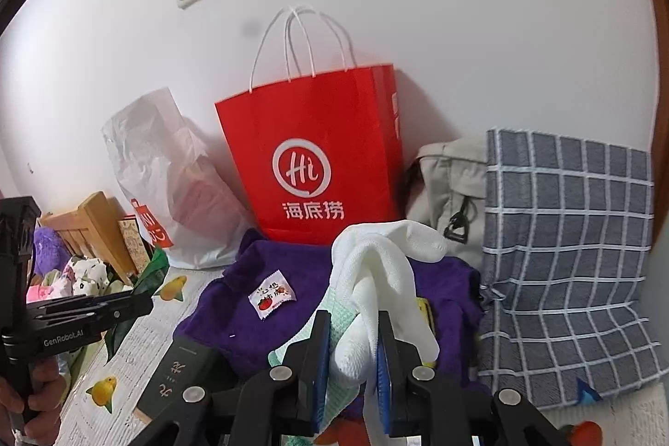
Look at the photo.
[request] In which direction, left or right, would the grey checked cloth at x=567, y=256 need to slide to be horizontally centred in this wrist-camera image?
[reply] left
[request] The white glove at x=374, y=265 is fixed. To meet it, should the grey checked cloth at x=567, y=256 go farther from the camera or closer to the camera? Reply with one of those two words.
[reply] closer
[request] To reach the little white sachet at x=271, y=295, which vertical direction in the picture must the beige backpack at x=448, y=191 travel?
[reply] down
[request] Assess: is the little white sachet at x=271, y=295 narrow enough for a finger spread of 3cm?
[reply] No
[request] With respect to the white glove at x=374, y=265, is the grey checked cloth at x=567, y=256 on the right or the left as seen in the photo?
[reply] right
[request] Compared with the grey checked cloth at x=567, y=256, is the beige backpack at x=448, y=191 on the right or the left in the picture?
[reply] left
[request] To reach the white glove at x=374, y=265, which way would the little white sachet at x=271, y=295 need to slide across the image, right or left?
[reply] right
